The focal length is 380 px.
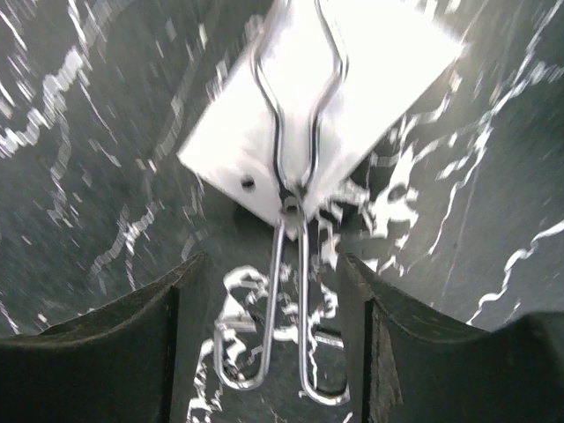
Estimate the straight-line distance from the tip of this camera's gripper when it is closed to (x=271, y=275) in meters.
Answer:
0.035

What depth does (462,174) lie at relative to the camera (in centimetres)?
14.7

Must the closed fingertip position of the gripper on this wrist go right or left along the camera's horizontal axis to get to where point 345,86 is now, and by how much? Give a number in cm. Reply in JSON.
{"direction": "right", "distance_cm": 2.7}

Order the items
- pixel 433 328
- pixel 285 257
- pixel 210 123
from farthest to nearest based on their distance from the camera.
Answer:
pixel 285 257 > pixel 210 123 > pixel 433 328

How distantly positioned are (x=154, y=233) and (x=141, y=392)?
0.376 ft

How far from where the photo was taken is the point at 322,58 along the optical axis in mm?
139

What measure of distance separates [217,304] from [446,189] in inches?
4.83

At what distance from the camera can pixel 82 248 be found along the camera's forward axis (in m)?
0.196

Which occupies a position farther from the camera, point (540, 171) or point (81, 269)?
point (81, 269)

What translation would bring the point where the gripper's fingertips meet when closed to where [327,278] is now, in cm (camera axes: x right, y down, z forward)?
(2.5, 1.2, 2.9)

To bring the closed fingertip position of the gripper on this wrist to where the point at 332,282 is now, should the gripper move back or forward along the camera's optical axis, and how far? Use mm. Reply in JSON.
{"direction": "forward", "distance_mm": 29}

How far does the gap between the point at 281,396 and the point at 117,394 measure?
0.169 meters

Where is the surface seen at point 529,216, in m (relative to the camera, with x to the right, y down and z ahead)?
(0.099, 0.002, 0.149)

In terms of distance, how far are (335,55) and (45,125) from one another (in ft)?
0.424

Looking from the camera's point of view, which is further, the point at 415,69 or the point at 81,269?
the point at 81,269

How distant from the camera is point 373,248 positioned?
0.168 metres

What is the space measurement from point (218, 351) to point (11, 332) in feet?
0.436

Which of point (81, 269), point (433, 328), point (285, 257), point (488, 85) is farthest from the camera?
point (81, 269)

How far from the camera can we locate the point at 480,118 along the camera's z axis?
0.138 metres

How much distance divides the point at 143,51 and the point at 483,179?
0.142 m

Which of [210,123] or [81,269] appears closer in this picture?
[210,123]

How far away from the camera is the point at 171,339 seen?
97mm

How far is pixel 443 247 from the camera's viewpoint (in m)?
0.161

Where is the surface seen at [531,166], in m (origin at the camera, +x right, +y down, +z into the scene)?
(0.095, -0.017, 0.142)

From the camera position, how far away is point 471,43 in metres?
0.128

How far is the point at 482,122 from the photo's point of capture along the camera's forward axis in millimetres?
138

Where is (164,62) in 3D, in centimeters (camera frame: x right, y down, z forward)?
(-4.6, -5.8, 15.0)
